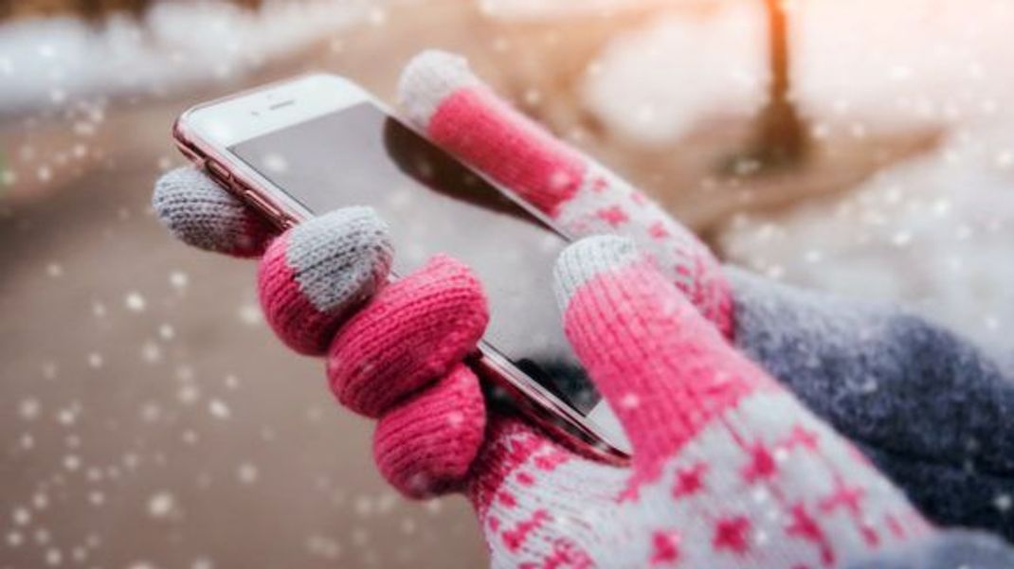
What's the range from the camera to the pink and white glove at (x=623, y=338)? about 31.9cm
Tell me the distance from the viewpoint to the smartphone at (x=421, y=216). about 39.7cm
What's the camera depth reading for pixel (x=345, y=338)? about 34.4cm
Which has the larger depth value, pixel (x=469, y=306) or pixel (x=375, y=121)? pixel (x=375, y=121)
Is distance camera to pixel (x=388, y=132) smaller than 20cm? no
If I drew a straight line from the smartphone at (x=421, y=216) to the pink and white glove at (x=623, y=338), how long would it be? about 9.4cm
